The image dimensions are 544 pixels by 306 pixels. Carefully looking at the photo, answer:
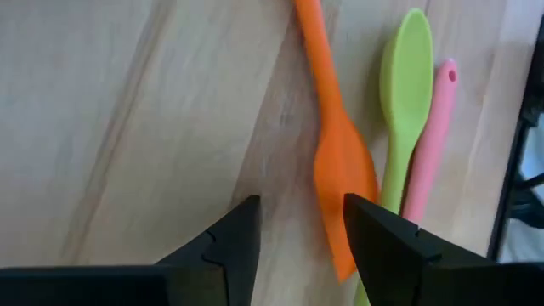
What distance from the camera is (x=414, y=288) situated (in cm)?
6.1

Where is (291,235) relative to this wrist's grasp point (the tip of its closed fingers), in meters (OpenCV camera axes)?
(-0.003, 0.013, 0.002)

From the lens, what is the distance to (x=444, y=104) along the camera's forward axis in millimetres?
141

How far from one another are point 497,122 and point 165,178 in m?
0.20

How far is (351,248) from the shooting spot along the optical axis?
0.321ft

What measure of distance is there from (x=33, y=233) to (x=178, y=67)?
0.06m

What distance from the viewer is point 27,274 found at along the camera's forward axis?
0.117 feet

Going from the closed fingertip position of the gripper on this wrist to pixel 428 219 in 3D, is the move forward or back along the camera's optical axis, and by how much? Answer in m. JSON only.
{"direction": "forward", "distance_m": 0.040}

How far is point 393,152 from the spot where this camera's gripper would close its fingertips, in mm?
49

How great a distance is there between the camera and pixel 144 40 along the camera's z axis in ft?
0.28

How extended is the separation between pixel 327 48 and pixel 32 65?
0.09m

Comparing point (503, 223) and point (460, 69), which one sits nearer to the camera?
point (460, 69)

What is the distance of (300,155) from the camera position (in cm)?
11.2

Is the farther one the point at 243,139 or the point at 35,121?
the point at 243,139

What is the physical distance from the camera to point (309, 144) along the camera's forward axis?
0.11 meters

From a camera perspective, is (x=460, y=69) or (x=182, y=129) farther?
(x=460, y=69)

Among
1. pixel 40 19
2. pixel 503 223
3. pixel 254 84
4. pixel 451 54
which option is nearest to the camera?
pixel 40 19

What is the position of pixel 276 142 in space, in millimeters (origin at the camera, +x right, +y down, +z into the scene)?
(1, -5, 107)

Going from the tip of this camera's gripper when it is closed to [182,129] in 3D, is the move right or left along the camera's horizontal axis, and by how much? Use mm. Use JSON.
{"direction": "left", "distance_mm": 41}

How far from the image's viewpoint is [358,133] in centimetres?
11.5

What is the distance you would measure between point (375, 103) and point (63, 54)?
119mm

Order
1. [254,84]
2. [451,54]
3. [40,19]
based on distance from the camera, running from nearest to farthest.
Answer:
[40,19], [254,84], [451,54]

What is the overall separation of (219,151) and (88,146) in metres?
0.04

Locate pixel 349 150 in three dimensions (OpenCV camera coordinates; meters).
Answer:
(0.031, -0.002, 0.111)

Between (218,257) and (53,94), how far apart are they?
0.07 metres

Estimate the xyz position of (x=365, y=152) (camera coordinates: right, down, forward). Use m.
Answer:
(0.038, -0.001, 0.116)

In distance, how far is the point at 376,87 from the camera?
12.9cm
